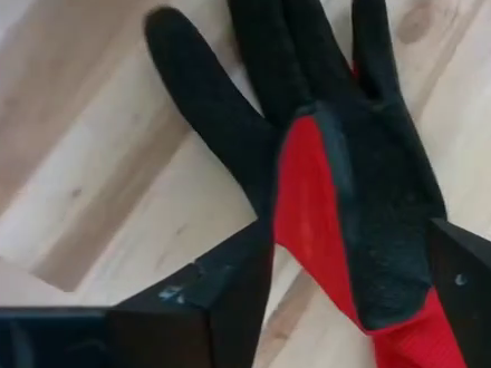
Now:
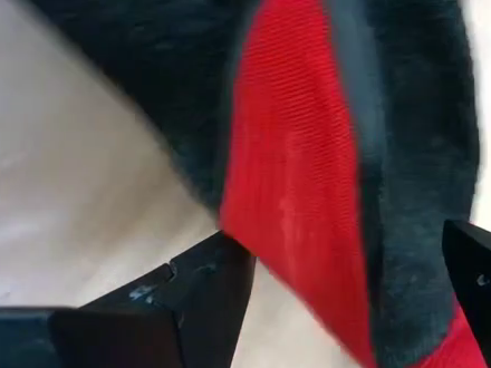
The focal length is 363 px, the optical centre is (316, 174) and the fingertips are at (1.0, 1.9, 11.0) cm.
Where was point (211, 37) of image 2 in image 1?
[270, 142]
